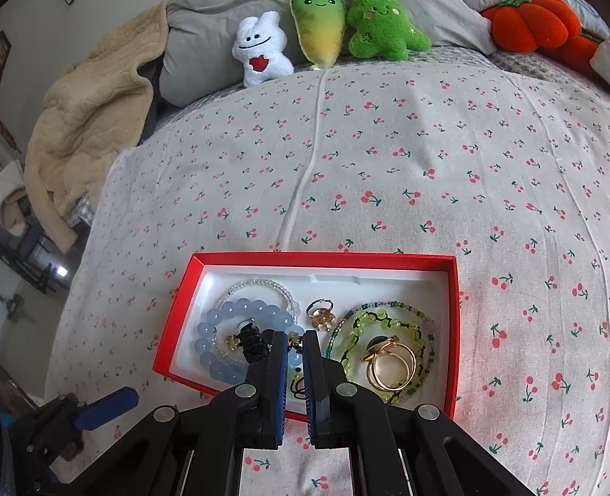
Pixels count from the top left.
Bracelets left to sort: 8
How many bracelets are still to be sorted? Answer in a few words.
8 bracelets
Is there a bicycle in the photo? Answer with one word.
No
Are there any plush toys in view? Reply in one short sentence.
Yes, there are plush toys in view.
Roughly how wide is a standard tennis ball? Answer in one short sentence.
A standard tennis ball is about 6.7 centimetres across.
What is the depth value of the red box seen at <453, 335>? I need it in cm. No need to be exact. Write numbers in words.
eleven centimetres
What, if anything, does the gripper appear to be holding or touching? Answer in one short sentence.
The gripper seems to be touching or gripping a beaded bracelet.
